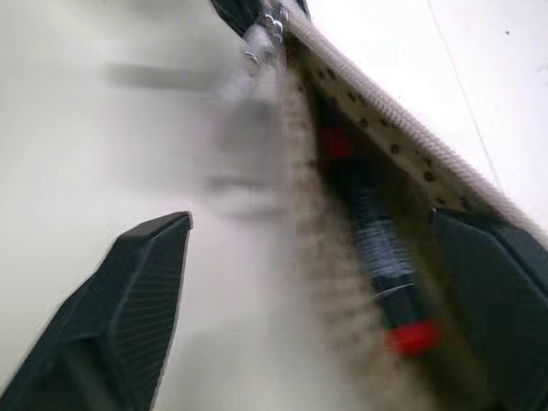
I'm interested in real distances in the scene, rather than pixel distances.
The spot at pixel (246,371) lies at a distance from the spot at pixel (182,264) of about 6.3 cm.
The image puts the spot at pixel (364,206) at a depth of 18.6 cm.
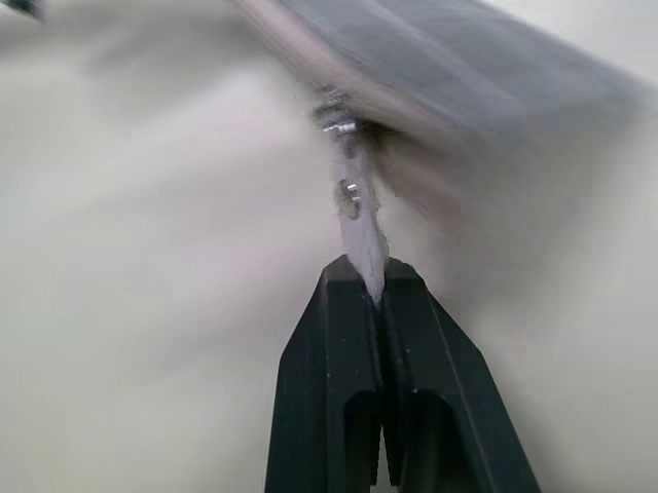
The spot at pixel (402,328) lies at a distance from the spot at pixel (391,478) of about 2.6 cm.
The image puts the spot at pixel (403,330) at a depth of 6.5 cm.
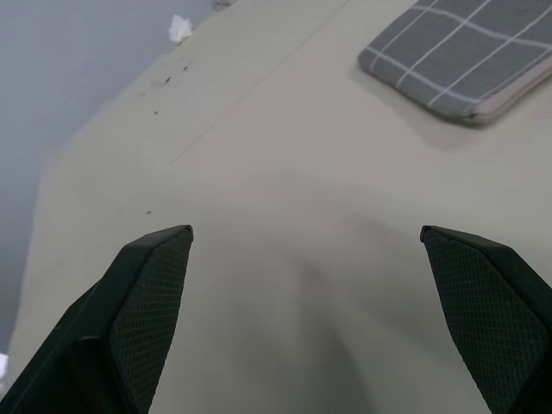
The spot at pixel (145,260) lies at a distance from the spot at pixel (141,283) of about 0.5 cm.
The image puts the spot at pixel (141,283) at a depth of 6.7 cm.
